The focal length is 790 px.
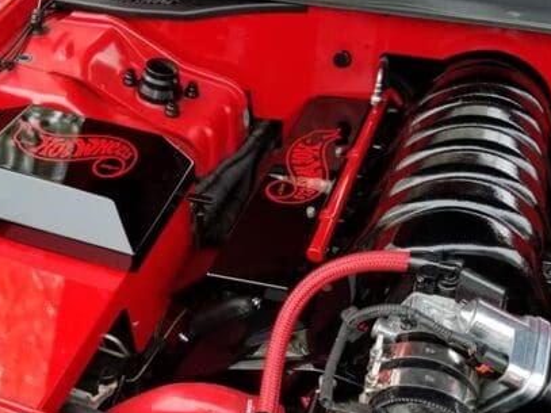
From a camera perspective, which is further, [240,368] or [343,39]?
[343,39]

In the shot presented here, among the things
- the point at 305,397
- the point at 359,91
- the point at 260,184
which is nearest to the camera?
the point at 305,397

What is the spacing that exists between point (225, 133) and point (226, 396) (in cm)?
77

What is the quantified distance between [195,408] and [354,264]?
1.14ft

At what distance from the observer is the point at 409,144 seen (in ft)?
5.06

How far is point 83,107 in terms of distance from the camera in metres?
1.67

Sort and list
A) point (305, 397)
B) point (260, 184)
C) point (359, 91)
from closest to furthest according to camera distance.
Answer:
point (305, 397), point (260, 184), point (359, 91)

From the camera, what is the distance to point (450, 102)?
5.28 ft

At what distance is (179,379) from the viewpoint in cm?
144

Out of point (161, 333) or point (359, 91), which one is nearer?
point (161, 333)

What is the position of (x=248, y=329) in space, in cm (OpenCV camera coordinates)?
(-5, 22, 143)

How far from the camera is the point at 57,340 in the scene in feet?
3.92

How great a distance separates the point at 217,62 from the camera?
1.94 meters

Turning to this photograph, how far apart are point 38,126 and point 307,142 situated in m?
0.57

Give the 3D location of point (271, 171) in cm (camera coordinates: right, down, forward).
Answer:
(-1, -7, 167)

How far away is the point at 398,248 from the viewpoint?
1212mm

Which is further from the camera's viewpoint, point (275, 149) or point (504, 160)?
point (275, 149)

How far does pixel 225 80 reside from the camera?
6.34 ft

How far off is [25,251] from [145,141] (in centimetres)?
33

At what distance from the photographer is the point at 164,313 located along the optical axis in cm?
155

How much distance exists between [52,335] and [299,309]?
391mm

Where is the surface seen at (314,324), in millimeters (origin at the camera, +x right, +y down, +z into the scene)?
(68, 204, 1359)

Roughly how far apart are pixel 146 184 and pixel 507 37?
0.89 meters
